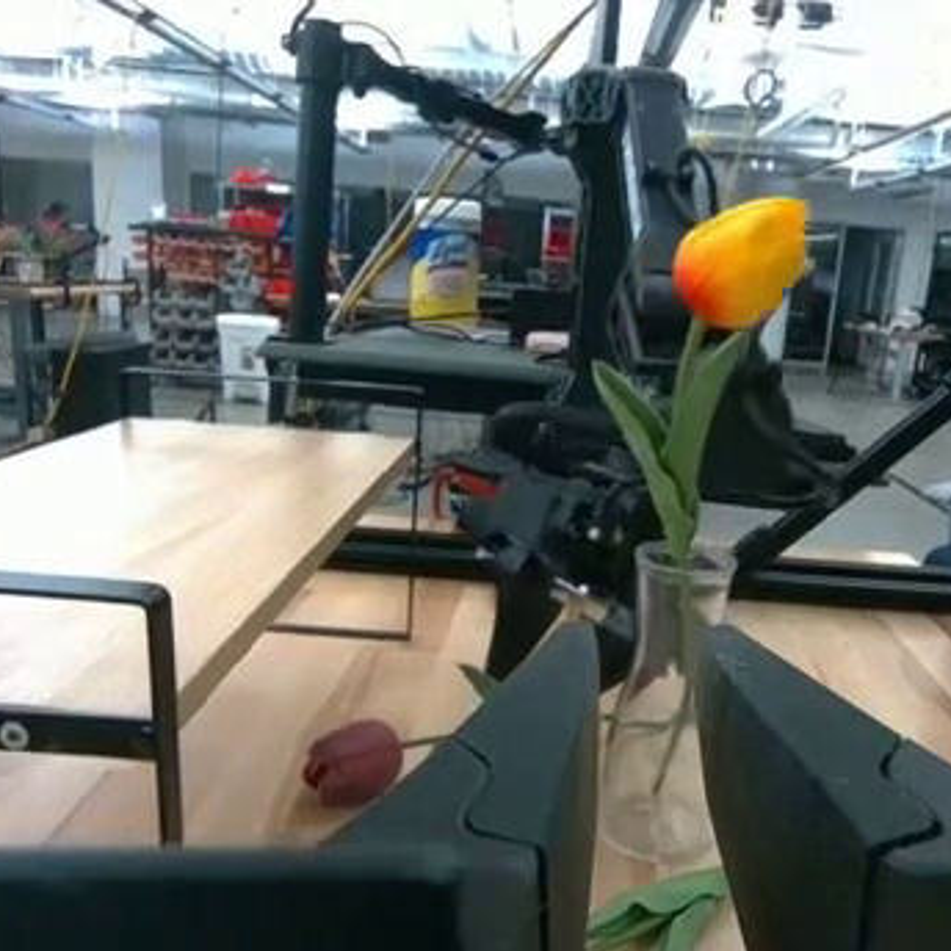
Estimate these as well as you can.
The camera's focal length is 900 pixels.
The way the long green leaf at (686, 465) must go, vertically in the frame, to land at the yellow tulip at (756, 266) is up.
To be horizontally centred in the photo, the yellow tulip at (756, 266) would need to move left.
Compared with the long green leaf at (686, 465), the jaws are further to the left in the image.
